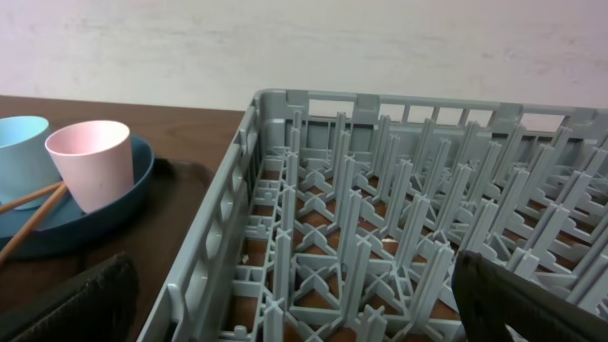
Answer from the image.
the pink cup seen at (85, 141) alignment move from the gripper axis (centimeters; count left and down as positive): +21.9, +5.4
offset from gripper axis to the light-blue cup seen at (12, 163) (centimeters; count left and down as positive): +26.9, +6.1
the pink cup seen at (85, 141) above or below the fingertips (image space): above
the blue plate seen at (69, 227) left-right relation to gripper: left
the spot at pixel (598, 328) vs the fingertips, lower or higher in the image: lower
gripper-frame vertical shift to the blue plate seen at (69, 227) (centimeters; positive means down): +9.8
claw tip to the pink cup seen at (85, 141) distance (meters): 0.336
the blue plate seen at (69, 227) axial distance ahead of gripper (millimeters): 157
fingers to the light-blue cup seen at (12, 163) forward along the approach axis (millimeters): 209
